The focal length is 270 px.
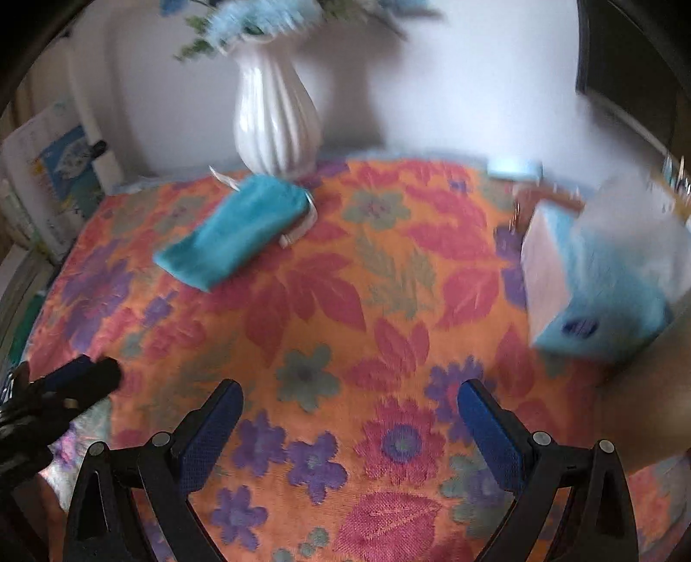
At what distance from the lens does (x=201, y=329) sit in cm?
15.3

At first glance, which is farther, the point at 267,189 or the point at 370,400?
the point at 267,189

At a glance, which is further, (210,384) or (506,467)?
(210,384)

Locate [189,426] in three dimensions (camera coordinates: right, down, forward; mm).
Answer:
(-52, 40, 69)

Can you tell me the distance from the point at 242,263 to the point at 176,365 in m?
0.085

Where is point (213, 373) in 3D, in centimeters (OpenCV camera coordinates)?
(-7.7, 3.9, 13.4)

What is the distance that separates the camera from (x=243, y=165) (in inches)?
12.44

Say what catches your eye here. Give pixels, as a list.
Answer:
- light blue tissue pack (592, 281)
- white string (298, 229)

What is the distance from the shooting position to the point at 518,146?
29.2 cm

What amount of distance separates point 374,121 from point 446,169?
133 mm

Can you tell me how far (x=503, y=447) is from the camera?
0.216 ft

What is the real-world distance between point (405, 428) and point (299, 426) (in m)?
0.050

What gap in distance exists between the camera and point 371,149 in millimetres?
316

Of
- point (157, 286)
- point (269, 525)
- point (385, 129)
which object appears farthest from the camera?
point (385, 129)

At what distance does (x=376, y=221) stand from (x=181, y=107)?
389mm

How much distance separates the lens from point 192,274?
0.553 feet

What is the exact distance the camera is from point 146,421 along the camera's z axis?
11.3cm

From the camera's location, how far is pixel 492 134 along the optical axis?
0.953 ft
